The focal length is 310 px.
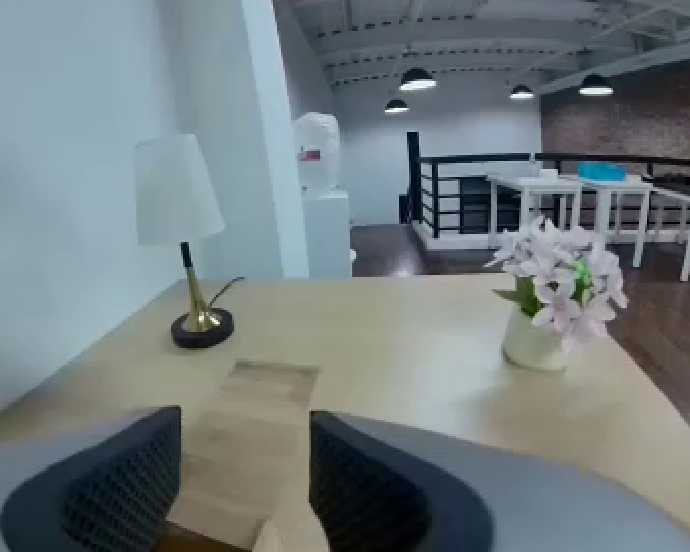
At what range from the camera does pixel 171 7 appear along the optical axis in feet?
2.344

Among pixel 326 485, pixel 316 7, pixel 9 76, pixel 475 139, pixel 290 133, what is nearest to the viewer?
pixel 326 485

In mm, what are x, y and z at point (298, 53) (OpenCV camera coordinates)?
(-376, -2402, 2876)

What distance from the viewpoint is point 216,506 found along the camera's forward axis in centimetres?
19.1

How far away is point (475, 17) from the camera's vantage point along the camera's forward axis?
3.283 meters

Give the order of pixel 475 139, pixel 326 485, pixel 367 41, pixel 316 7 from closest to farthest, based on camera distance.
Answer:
pixel 326 485, pixel 316 7, pixel 367 41, pixel 475 139

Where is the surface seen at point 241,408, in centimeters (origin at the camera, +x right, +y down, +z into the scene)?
(-10.2, 14.1, 29.5)

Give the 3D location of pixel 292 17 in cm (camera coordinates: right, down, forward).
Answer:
(-37.6, -266.6, 258.0)

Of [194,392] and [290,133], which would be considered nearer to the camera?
[194,392]

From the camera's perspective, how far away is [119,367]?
43.9cm

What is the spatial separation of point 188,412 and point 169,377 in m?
0.098

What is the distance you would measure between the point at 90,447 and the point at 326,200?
5.377 feet

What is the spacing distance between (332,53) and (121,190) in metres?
4.288

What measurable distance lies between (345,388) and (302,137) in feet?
4.777

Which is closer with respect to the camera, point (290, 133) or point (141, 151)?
point (141, 151)

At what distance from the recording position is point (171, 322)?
1.950ft

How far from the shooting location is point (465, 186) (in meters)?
3.995

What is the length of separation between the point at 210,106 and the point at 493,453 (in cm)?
113.1

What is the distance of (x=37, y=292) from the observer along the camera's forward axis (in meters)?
0.368

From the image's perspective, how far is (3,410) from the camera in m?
0.281

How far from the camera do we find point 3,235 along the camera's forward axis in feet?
0.973

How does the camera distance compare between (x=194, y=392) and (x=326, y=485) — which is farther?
(x=194, y=392)

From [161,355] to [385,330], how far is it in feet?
1.354
